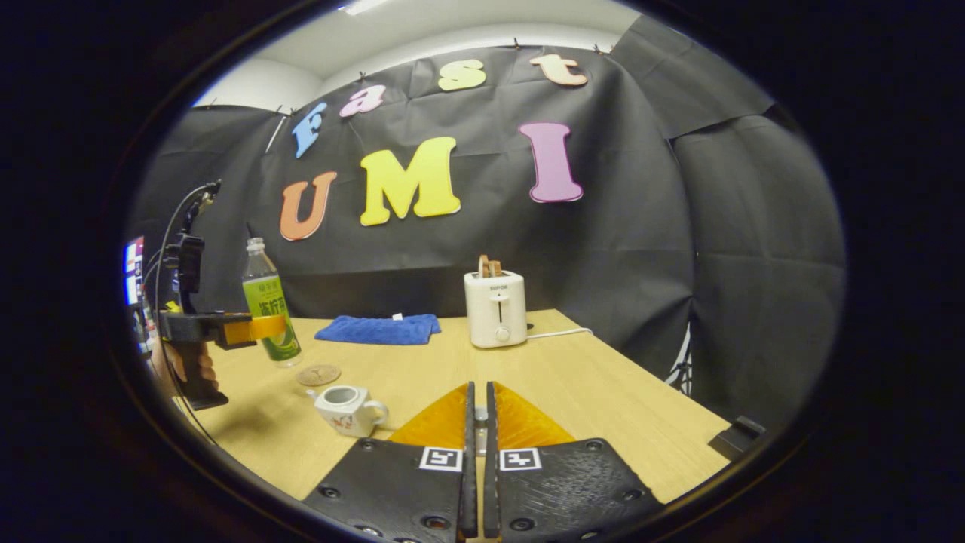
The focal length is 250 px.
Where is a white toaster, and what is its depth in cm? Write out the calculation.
Location: (494, 292)
Edges: (466, 311), (524, 306)
Size in pixels = √((524 − 466)² + (311 − 306)²) = 58 px
True size ≈ 12.4 cm
Depth = focal length × true size / size in pixels = 250 × 12.4 / 58 = 53.4 cm
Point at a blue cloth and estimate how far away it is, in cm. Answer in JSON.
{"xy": [410, 330], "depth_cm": 66.2}
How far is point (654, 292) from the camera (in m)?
0.661
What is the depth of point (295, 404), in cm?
27.3
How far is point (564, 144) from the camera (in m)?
0.621
